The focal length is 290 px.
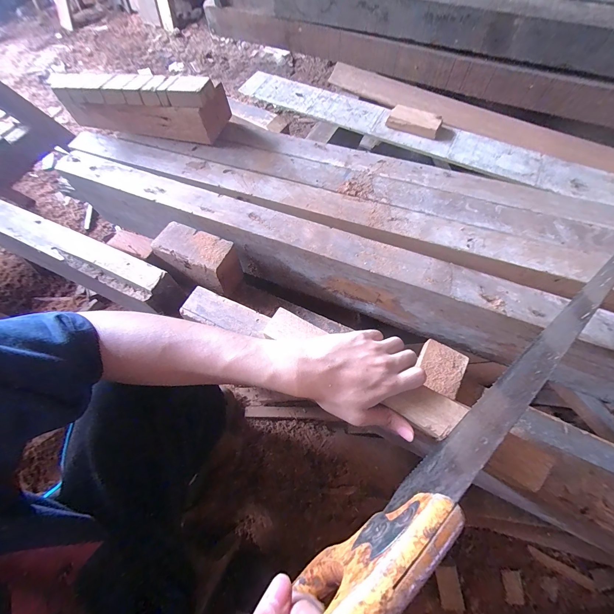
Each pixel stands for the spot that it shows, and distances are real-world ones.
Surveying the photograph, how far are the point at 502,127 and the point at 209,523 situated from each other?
1.18m

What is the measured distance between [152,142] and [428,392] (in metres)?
0.60

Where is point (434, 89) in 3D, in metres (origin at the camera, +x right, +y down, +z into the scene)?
(0.366, -0.627, 0.821)

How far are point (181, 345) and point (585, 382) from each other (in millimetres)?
535

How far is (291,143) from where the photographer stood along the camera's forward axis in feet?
1.67

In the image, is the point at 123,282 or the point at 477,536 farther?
the point at 477,536

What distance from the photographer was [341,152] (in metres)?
0.49

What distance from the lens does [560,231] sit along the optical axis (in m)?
0.40

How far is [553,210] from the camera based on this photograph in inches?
16.48

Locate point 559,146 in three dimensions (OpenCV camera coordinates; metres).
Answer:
(0.650, -0.413, 0.734)

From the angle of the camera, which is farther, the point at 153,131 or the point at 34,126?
the point at 34,126

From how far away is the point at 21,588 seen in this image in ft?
0.70

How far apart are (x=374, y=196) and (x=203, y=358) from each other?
0.34m

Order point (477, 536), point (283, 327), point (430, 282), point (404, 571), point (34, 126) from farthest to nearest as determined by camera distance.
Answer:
point (34, 126)
point (477, 536)
point (430, 282)
point (283, 327)
point (404, 571)

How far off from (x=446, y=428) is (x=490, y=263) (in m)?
0.24

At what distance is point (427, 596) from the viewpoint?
54.0 centimetres

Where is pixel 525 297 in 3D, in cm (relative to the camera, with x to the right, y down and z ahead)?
(27.3, -1.2, 35.6)

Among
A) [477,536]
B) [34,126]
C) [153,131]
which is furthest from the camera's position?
[34,126]

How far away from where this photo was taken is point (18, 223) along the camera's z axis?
463 millimetres

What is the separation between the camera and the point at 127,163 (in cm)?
50.4

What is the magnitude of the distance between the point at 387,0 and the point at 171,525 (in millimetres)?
1319

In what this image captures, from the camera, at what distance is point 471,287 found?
0.37 meters
